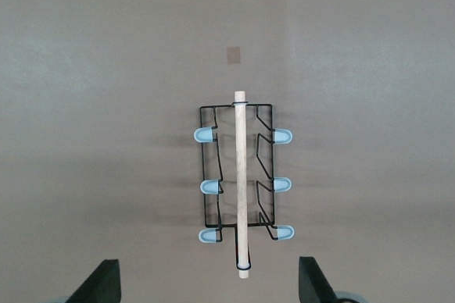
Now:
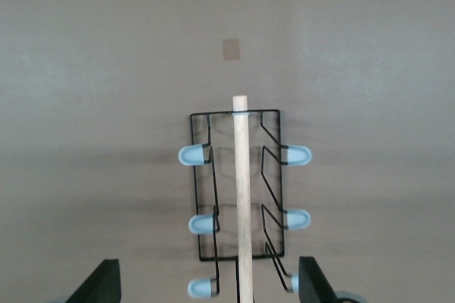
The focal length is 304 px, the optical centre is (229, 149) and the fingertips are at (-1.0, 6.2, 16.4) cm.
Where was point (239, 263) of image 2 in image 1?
[238, 214]
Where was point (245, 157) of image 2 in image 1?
[243, 135]
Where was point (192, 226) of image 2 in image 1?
[203, 188]
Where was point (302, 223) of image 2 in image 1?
[286, 188]
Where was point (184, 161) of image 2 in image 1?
[198, 139]
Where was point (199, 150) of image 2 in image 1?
[209, 131]
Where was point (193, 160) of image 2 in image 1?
[204, 138]
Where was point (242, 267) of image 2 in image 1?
[240, 217]
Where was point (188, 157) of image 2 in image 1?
[201, 136]
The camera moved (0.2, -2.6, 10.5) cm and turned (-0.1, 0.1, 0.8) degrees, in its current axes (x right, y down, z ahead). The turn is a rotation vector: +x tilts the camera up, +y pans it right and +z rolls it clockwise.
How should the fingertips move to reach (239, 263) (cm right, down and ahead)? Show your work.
Same point in image 1: (238, 214)
Lens distortion: small
Corrected for the turn = (238, 214) rotated by (0.1, -0.1, -0.8) degrees = (238, 213)
Parallax in y = 213 - 263 = -50 px
Pixels from centre = 213 - 149 = 64 px
Depth = (focal length * move down - pixels from centre * move ahead) / parallax = (304 * (-2.6) - 64 * 10.5) / (-50) = (-790.4 - 672) / (-50) = -1462.4 / (-50) = 29.2 cm
Right of the camera = (x - centre x) * depth / focal length = (239 - 229) * 29.2 / 304 = 1.0 cm
Down from the camera = (y - centre y) * depth / focal length = (263 - 149) * 29.2 / 304 = 10.9 cm
Offset = (right, down, depth) - fingertips = (1.0, 10.9, 29.2) - (-1.0, 6.2, 16.4) = (2.0, 4.7, 12.8) cm
Between the fingers? no
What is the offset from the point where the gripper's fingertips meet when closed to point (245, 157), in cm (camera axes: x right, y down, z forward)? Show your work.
Same point in image 1: (243, 135)
Lens distortion: small
Corrected for the turn = (243, 135) rotated by (0.1, -0.1, -0.8) degrees = (242, 134)
Parallax in y = 134 - 157 = -23 px
Pixels from centre = 134 - 149 = -15 px
Depth = (focal length * move down - pixels from centre * move ahead) / parallax = (304 * (-2.6) - (-15) * 10.5) / (-23) = (-790.4 - (-157.5)) / (-23) = -632.9 / (-23) = 27.5 cm
Right of the camera = (x - centre x) * depth / focal length = (245 - 229) * 27.5 / 304 = 1.4 cm
Down from the camera = (y - centre y) * depth / focal length = (157 - 149) * 27.5 / 304 = 0.7 cm
Offset = (right, down, depth) - fingertips = (1.4, 0.7, 27.5) - (-1.0, 6.2, 16.4) = (2.4, -5.5, 11.1) cm
Between the fingers? no
